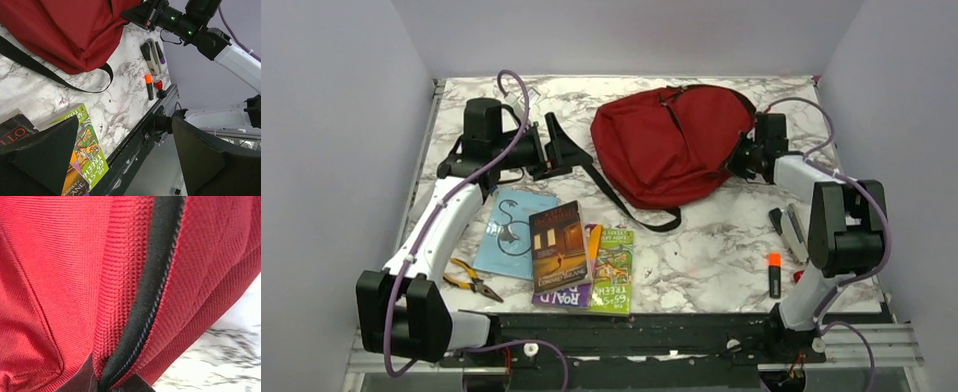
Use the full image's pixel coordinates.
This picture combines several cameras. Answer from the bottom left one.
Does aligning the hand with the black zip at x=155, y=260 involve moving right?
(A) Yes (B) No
A

